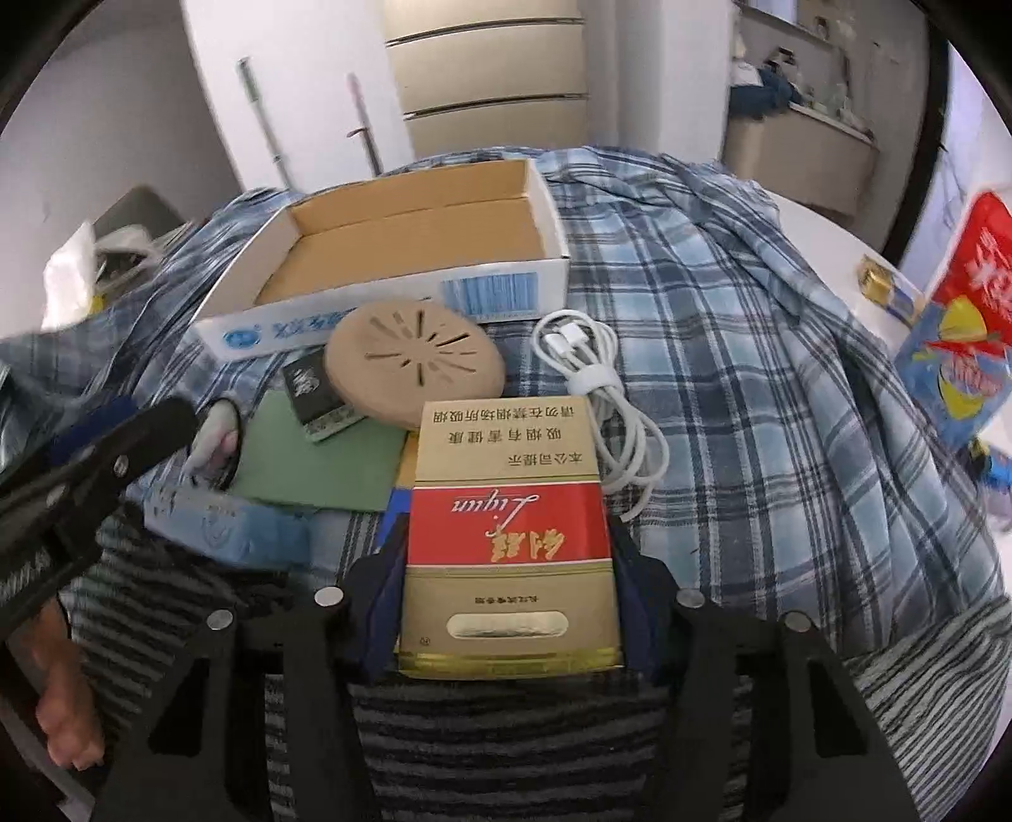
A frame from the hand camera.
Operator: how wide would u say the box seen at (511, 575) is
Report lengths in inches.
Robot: ~2.1in.
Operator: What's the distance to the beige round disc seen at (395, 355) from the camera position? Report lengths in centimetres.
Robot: ~15.9cm.
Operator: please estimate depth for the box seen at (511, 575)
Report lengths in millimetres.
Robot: ~92mm.
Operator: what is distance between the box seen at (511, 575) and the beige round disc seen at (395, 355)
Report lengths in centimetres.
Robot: ~10.6cm.
